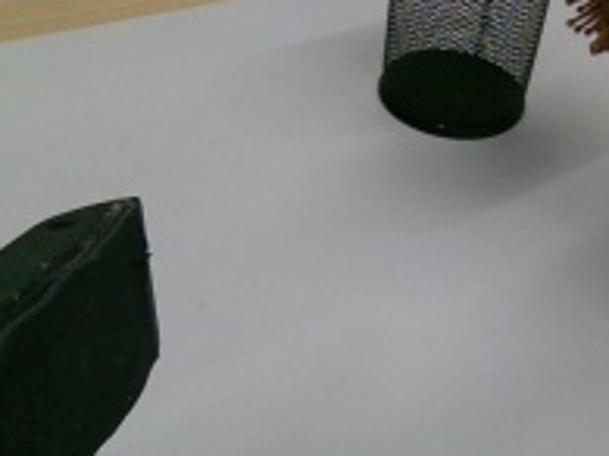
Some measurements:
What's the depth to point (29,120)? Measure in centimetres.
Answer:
about 35.7 centimeters
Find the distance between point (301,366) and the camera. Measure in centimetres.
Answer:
about 24.8 centimeters
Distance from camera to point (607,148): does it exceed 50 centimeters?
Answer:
no
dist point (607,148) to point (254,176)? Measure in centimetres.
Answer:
about 18.7 centimeters
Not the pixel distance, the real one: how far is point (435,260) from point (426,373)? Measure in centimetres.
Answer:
about 5.8 centimeters
